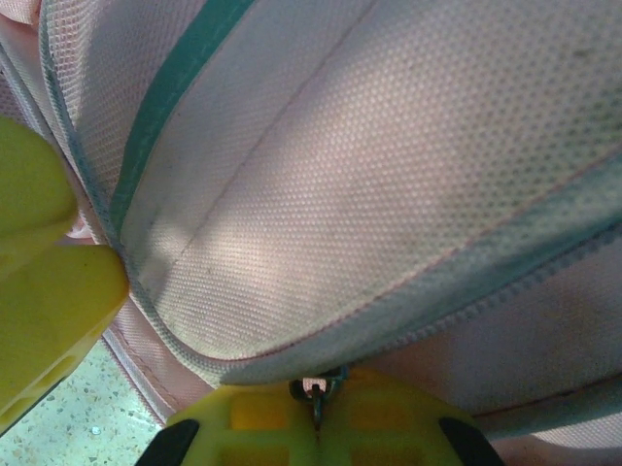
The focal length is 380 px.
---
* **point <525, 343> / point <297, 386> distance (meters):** 0.047
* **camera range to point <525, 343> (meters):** 0.077
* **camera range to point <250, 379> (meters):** 0.075
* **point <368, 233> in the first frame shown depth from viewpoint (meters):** 0.067
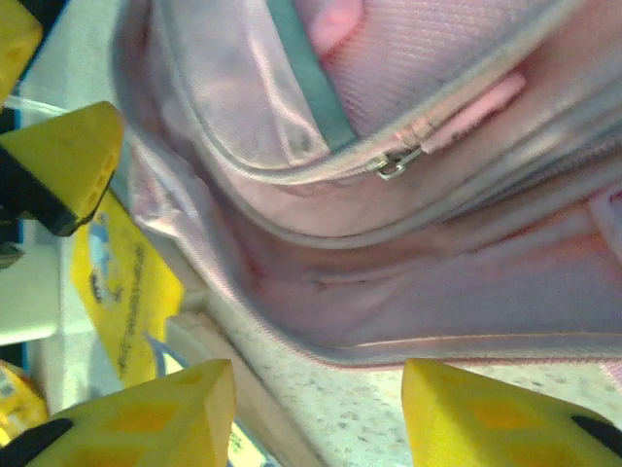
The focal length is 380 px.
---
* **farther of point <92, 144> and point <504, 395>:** point <92, 144>
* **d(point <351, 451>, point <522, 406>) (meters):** 0.141
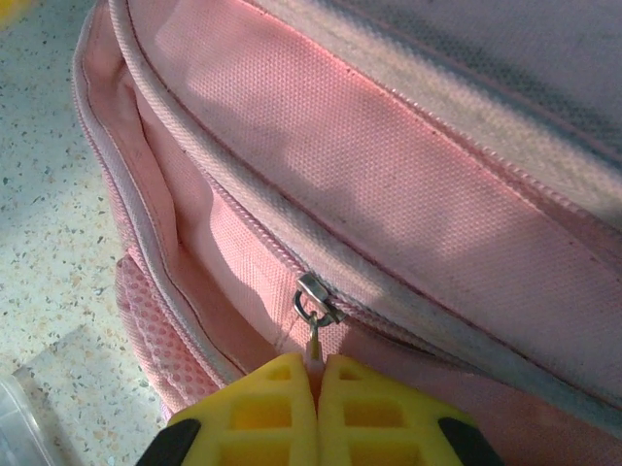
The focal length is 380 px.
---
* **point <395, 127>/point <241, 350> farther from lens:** point <241, 350>
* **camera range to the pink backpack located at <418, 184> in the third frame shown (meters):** 0.069
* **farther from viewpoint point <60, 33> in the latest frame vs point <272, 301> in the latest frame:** point <60, 33> in the latest frame
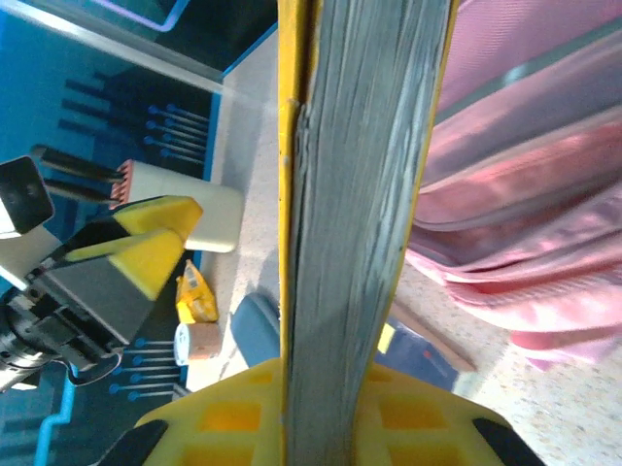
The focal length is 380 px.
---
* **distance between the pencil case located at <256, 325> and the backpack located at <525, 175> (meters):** 0.404
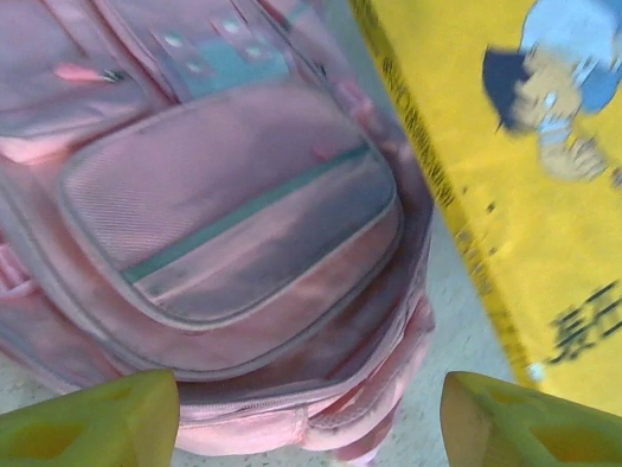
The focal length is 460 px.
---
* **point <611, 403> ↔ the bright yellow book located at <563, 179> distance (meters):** 0.076
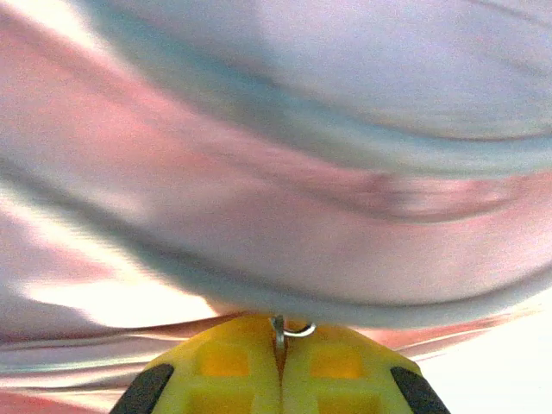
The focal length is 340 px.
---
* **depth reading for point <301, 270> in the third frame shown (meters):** 0.081
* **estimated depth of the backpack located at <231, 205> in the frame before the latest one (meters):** 0.289
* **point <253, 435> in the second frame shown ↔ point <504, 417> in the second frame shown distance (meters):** 0.169
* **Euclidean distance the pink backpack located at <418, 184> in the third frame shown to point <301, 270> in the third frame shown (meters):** 0.029
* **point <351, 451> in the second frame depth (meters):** 0.186
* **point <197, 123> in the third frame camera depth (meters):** 0.084
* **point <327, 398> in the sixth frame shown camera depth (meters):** 0.057
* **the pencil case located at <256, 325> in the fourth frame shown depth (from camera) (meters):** 0.539
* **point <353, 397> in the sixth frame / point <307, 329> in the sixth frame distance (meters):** 0.021
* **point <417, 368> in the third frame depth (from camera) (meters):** 0.082
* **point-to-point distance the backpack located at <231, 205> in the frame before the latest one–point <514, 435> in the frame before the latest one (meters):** 0.241
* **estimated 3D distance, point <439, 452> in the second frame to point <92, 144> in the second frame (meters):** 0.218
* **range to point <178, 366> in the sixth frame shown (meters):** 0.062
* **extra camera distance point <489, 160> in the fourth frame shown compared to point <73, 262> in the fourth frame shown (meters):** 0.043
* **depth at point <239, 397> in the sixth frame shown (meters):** 0.058
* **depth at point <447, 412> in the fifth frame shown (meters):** 0.091
